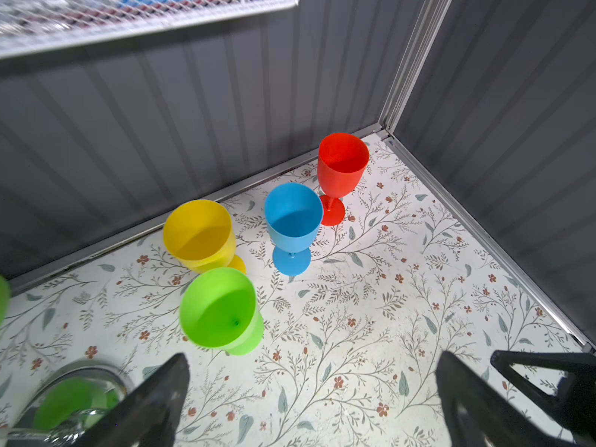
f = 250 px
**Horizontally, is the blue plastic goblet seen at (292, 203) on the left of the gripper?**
Yes.

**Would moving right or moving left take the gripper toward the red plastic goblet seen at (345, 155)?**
right

